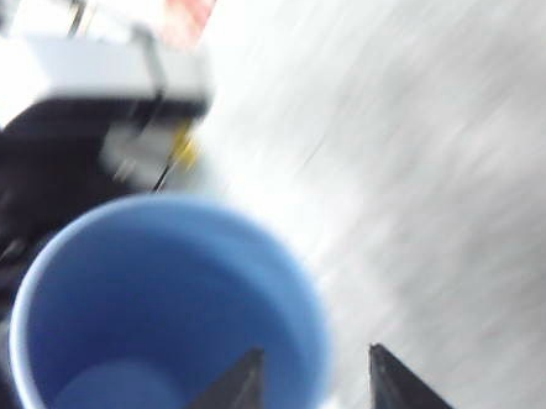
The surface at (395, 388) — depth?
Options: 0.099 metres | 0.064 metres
0.099 metres
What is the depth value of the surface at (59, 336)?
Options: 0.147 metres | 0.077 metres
0.147 metres
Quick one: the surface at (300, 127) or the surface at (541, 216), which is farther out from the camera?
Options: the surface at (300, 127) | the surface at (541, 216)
the surface at (300, 127)
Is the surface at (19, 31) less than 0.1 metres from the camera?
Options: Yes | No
No
